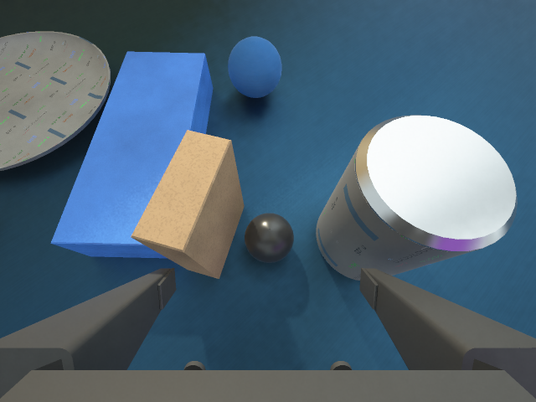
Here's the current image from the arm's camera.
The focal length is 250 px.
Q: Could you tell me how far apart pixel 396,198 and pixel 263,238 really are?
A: 93mm
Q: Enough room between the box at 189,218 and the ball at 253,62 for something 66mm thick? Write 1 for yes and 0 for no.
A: 1
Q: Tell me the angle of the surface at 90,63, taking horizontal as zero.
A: 20 deg
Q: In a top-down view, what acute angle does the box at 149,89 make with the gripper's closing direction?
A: 89 deg
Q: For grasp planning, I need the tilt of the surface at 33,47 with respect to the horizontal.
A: 24 deg
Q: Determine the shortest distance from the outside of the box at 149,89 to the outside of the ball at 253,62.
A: 22mm
